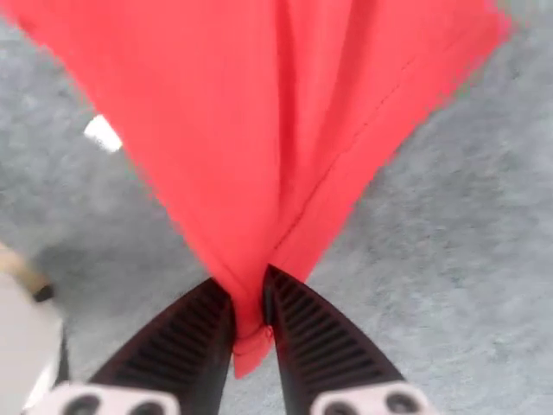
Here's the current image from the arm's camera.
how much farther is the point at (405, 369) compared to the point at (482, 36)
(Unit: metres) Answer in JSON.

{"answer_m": 0.075}

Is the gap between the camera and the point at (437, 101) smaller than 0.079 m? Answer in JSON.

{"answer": false}

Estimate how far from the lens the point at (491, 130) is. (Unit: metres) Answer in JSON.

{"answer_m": 0.185}

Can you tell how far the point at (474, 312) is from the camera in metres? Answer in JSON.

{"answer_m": 0.226}

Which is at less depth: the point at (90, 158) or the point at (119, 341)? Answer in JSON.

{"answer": "point at (90, 158)"}

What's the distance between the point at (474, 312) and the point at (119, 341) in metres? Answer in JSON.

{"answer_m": 0.197}

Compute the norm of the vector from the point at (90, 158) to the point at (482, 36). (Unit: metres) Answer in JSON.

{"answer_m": 0.172}

